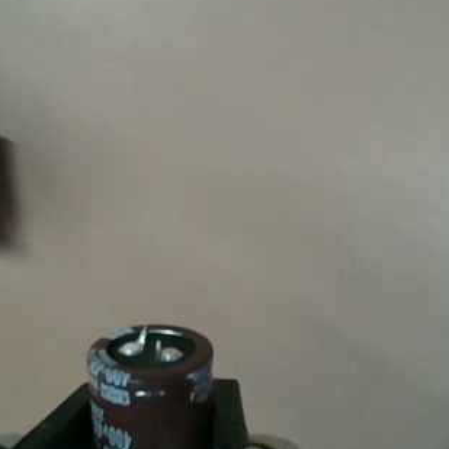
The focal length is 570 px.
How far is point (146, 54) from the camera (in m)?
0.287
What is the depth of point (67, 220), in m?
0.311
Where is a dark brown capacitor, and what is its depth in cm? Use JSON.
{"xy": [148, 420], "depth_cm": 12.4}
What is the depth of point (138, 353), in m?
0.137
